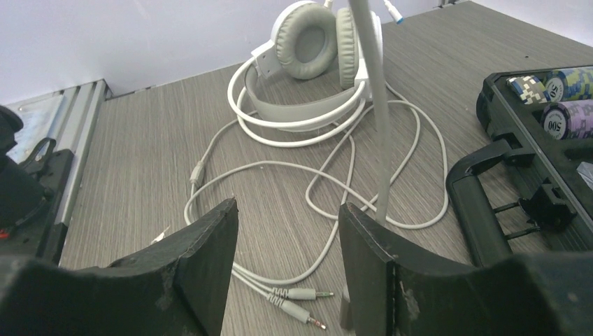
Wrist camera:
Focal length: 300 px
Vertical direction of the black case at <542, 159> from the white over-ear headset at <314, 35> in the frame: down
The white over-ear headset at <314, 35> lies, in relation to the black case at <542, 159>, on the left side of it in the image.
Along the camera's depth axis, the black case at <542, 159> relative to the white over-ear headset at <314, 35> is closer.
